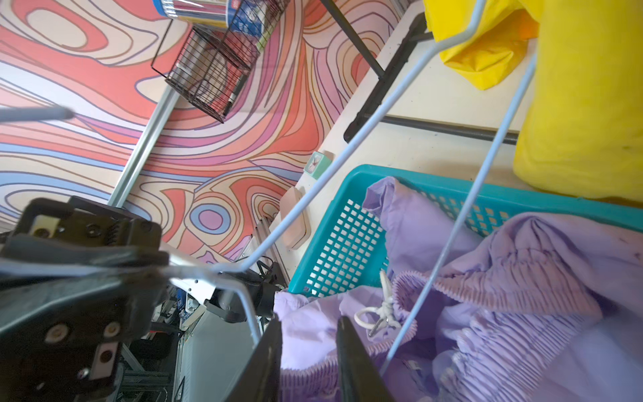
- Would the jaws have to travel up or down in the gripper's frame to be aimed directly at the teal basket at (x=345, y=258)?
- down
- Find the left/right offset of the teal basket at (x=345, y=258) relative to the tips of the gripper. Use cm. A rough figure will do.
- 5 centimetres to the right
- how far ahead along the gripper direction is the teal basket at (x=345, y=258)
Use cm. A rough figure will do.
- 21 centimetres
